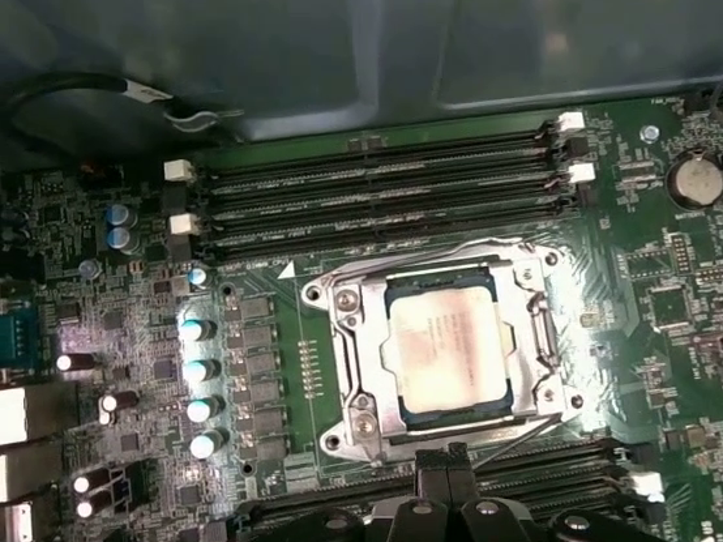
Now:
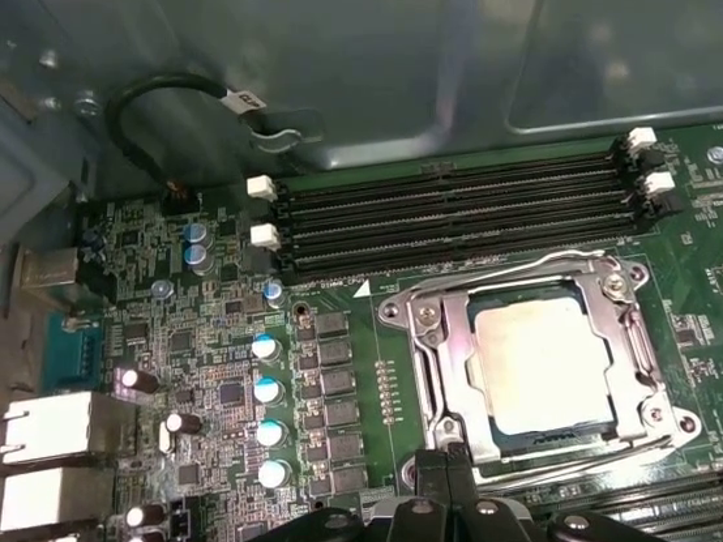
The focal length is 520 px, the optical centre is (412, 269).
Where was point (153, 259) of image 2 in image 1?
[78, 236]
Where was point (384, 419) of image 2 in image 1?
[306, 394]
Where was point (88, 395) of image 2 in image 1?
[21, 391]
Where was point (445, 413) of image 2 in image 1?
[360, 391]
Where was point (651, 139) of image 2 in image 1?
[579, 125]
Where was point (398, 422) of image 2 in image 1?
[319, 397]
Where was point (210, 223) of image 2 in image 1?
[134, 199]
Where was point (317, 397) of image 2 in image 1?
[244, 374]
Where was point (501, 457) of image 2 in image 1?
[407, 431]
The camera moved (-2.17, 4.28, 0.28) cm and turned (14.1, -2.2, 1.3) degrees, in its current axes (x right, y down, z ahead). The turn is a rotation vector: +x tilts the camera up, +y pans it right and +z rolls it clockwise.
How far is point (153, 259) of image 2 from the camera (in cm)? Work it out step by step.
Same point in image 1: (78, 236)
Lens distortion: small
Corrected for the turn = (78, 236) rotated by (-14.1, 2.2, -1.3) degrees = (101, 372)
Shift in y = 372 − 259 = 113 px
Pixels from centre = 372 − 269 = 103 px
Depth = (focal length × move down − pixels from centre × move ahead) ÷ shift = (520 × 4.28 − 103 × 0.28) ÷ 113 = (2225.6 − 28.84) ÷ 113 = 2196.76 ÷ 113 = 19.4 cm
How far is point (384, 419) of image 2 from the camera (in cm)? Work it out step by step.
Same point in image 1: (306, 394)
Lens distortion: small
Corrected for the turn = (306, 394) rotated by (-14.1, 2.2, -1.3) degrees = (322, 542)
Shift in y = 542 − 419 = 123 px
Pixels from centre = 542 − 269 = 273 px
Depth = (focal length × move down − pixels from centre × move ahead) ÷ shift = (520 × 4.28 − 273 × 0.28) ÷ 123 = (2225.6 − 76.44) ÷ 123 = 2149.16 ÷ 123 = 17.5 cm
